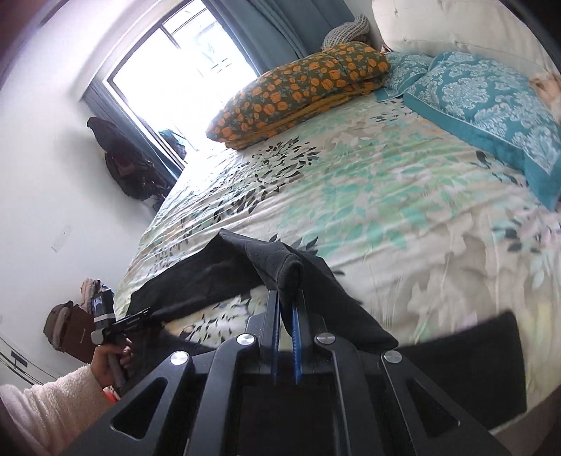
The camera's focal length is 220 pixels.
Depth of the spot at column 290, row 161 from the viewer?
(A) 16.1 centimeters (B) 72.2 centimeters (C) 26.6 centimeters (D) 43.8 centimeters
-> (B) 72.2 centimeters
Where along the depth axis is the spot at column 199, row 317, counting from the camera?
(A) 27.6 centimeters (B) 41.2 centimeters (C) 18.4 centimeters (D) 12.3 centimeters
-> (B) 41.2 centimeters
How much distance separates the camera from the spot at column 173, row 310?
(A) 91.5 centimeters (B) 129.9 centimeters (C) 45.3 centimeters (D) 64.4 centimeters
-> (C) 45.3 centimeters
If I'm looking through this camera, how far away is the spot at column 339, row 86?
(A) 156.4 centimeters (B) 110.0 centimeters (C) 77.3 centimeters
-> (C) 77.3 centimeters
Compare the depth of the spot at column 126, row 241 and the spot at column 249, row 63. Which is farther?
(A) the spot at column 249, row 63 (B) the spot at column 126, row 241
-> (B) the spot at column 126, row 241
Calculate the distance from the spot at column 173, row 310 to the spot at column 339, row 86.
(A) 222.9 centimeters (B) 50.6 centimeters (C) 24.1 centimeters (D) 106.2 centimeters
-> (D) 106.2 centimeters
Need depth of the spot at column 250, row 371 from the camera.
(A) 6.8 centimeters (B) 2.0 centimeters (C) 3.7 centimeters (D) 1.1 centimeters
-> (A) 6.8 centimeters
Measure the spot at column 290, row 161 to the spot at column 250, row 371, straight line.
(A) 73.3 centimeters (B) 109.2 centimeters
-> (A) 73.3 centimeters
